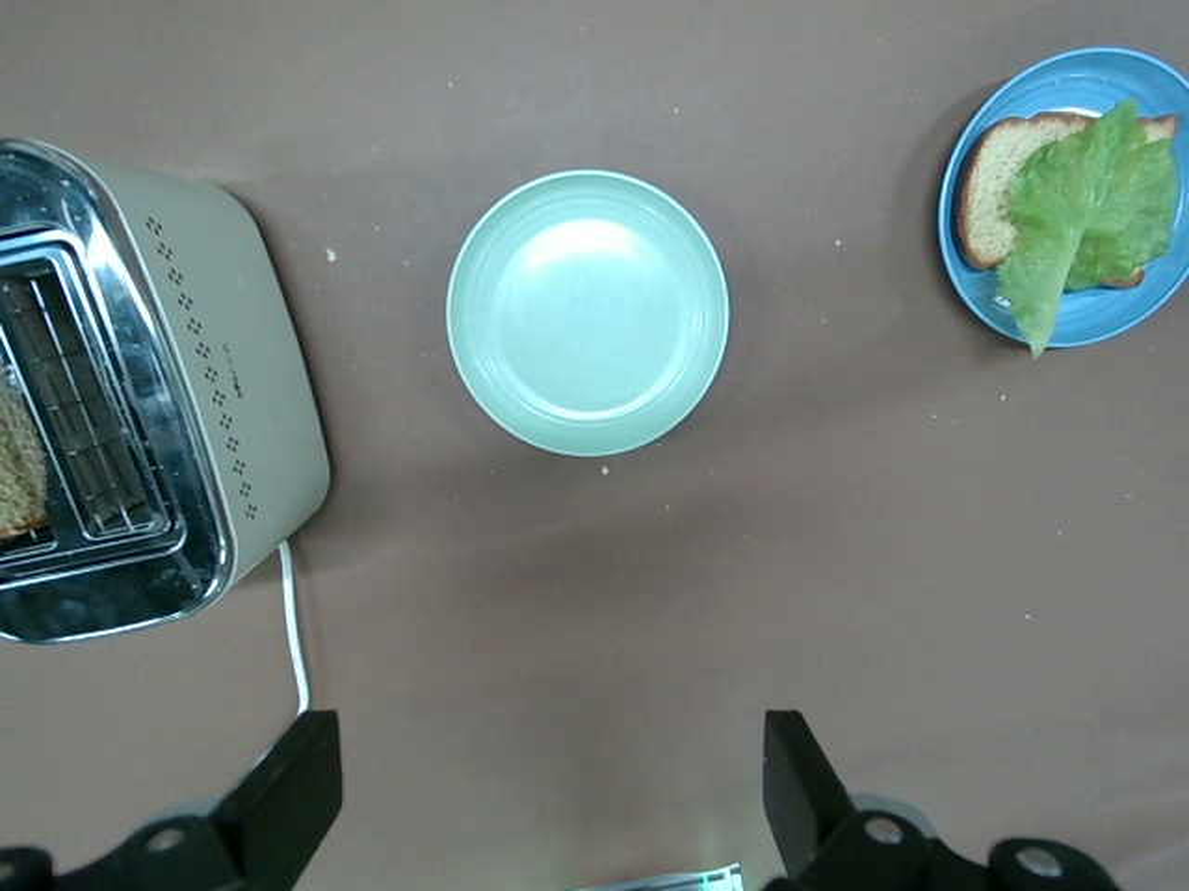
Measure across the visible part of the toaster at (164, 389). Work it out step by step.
Actual size: about 24.8 cm
Opposite edges: (164, 175), (164, 620)
Size in the image = 620 - 175 = 445 px
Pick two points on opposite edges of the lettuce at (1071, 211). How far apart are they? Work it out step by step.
Actual size: about 11.1 cm
Opposite edges: (1029, 159), (1126, 278)
Size in the image = sqrt((1126 - 1029)^2 + (278 - 159)^2) = 154 px
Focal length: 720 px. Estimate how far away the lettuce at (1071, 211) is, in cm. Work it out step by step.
Depth = focal length * actual size / size in the image = 720 * 11.1 / 154 = 51.9 cm
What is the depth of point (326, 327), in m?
0.525
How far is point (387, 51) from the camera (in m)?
0.482
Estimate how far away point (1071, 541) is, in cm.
58.4
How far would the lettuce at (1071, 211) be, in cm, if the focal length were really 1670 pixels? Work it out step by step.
Depth = focal length * actual size / size in the image = 1670 * 11.1 / 154 = 120.4 cm
